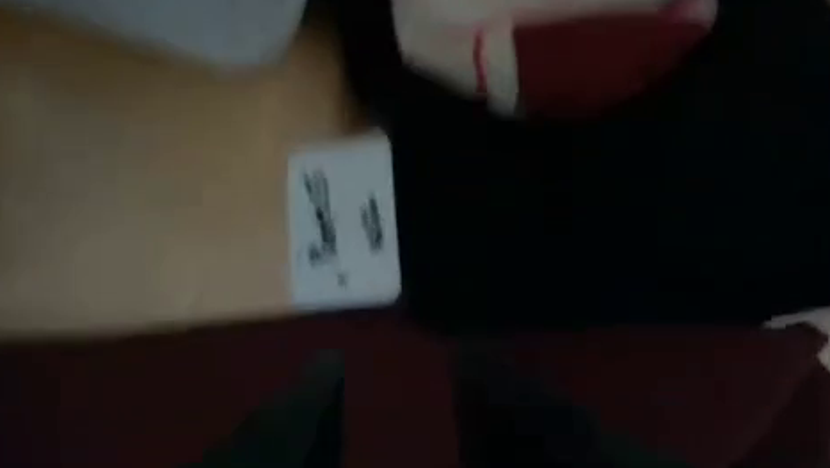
1. closer to the fingertips — the cloth itself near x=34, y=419 or the tag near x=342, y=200?
the tag
2. Keeping the black garment near x=702, y=207 where it is, which way must the cloth itself be moved to reach it, right or left?
right
